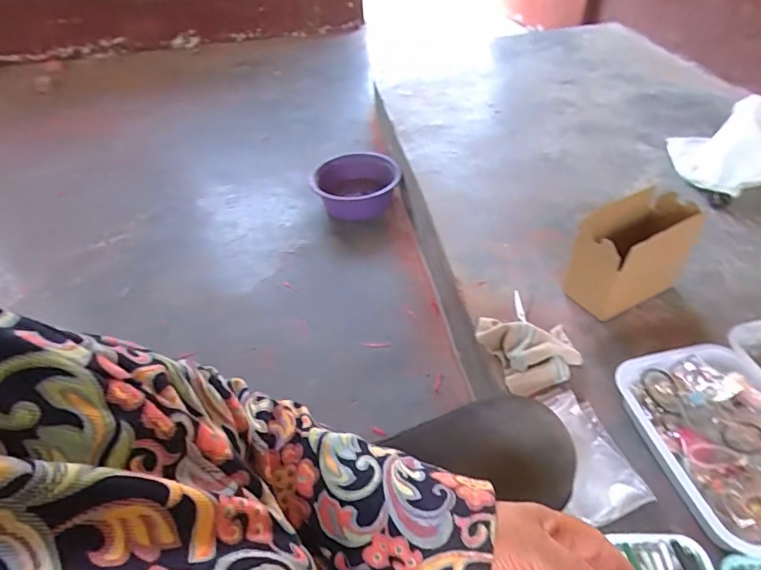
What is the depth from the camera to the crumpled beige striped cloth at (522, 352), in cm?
83.6
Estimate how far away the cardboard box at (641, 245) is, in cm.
86.2
